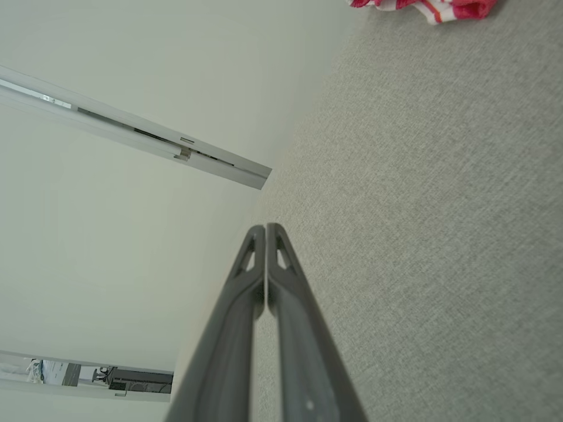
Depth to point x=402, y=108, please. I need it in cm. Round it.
About 22 centimetres.
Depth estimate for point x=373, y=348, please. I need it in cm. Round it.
Around 18 centimetres.
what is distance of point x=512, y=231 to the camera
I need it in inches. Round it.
5 inches, roughly.
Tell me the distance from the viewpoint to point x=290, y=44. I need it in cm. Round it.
Depth: 64 centimetres.
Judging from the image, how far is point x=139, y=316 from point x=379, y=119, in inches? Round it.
About 43 inches apart.
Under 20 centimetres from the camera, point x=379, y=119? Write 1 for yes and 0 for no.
0
